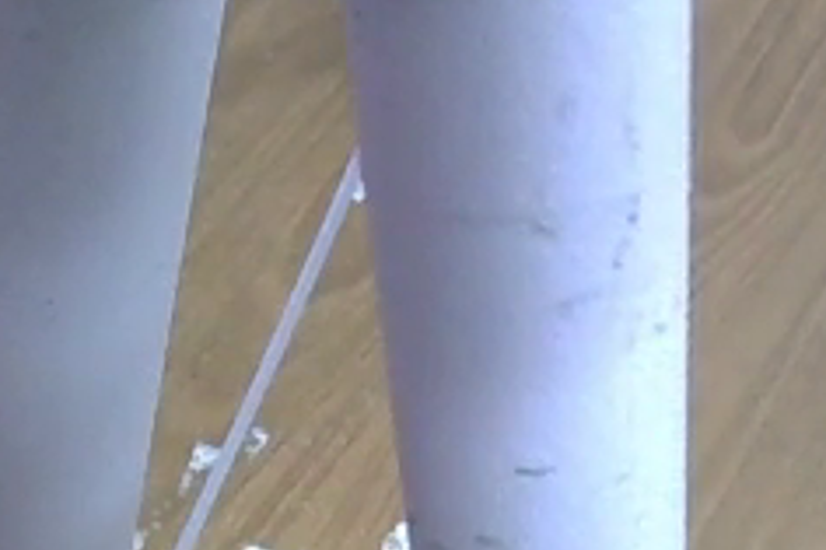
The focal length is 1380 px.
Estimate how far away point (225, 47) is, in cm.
35.1
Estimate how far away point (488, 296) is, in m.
0.05
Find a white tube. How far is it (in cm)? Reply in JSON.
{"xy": [519, 75], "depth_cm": 4.9}
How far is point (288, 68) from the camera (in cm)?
35.4
